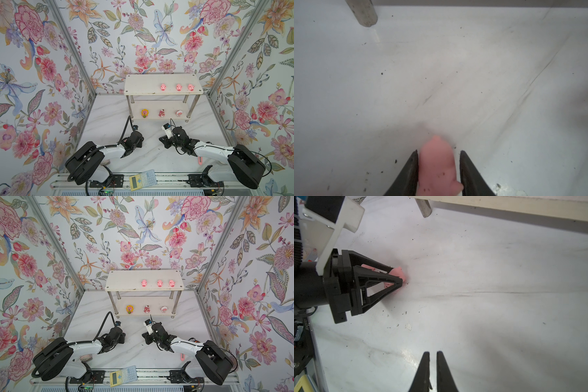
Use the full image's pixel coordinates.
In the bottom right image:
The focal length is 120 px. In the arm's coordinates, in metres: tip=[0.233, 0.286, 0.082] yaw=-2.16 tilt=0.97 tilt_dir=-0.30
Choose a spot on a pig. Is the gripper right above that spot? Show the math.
Pig: pixel (398, 271)
Going straight down, the gripper lands at: (451, 354)
Gap right in the image ≈ -0.087 m
Gap up in the image ≈ 0.132 m
Image right, in the arm's axes = (cos(yaw), sin(yaw)) = (cos(-2.16), sin(-2.16)) = (-0.556, -0.831)
Image up, in the arm's axes = (-sin(yaw), cos(yaw)) = (0.831, -0.556)
Move = gap right × image right + gap up × image up = -0.087 × (-0.556, -0.831) + 0.132 × (0.831, -0.556) = (0.158, -0.001) m
Target = tip + move = (0.233, 0.286) + (0.158, -0.001) = (0.391, 0.285) m
Length of the move = √(0.158² + (-0.001)²) = 0.158 m
Lined up (within 0.02 m)? 0.158 ≥ 0.02, so no
